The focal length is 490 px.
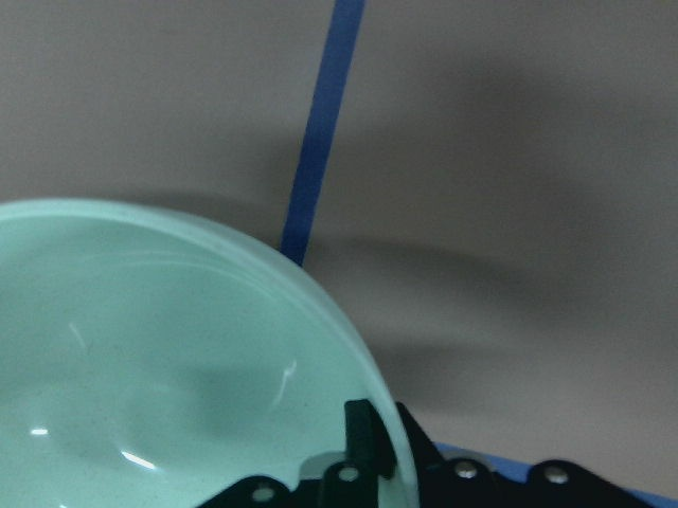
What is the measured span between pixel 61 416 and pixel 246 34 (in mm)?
147

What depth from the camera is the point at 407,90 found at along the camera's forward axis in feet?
0.553

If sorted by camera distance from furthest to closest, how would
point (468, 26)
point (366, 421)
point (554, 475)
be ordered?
1. point (468, 26)
2. point (366, 421)
3. point (554, 475)

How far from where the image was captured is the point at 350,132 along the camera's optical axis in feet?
0.563

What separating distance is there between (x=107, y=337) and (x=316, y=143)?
0.100 metres

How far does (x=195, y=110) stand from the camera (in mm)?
171

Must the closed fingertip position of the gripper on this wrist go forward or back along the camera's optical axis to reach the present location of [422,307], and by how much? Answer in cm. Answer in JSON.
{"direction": "forward", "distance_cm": 2.1}

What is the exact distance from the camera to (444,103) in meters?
0.169

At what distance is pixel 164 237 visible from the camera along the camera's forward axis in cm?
16.2

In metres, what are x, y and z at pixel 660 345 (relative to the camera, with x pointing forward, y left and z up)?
(0.182, -0.118, -0.033)

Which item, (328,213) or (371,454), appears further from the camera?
(328,213)

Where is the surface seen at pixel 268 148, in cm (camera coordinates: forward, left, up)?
(17.2, 2.6, 3.8)

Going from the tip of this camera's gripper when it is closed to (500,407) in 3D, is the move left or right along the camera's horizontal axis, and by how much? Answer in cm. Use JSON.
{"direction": "right", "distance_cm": 4.8}

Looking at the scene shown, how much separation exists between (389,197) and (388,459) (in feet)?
0.286

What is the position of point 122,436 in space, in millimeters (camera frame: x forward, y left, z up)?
(177, 79, -65)

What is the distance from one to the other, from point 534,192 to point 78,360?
170mm

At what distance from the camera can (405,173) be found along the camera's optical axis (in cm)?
17.3

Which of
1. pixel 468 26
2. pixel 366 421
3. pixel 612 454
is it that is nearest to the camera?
pixel 366 421

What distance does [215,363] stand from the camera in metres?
0.176

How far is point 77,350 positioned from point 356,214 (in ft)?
0.356

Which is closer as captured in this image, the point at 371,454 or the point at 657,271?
the point at 371,454

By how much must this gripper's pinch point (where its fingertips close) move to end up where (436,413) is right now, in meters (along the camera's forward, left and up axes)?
(0.027, -0.024, -0.003)

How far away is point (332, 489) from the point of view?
0.347 ft

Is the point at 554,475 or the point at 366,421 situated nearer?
the point at 554,475

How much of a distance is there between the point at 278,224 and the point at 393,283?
0.047 m

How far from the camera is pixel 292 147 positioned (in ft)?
0.566

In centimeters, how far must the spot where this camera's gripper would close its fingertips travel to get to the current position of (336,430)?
1.6
